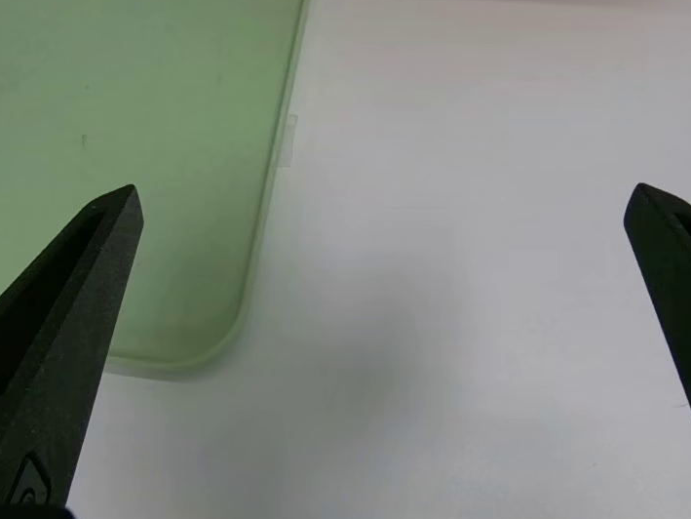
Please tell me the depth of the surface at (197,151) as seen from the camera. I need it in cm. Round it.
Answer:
about 32 centimetres
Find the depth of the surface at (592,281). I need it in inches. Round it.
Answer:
about 12 inches
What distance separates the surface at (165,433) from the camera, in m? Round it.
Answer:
about 0.28 metres
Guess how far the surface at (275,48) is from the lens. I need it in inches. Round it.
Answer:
about 14 inches
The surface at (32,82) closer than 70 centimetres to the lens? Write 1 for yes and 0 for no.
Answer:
1
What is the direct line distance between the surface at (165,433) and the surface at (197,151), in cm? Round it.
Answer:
about 14 centimetres
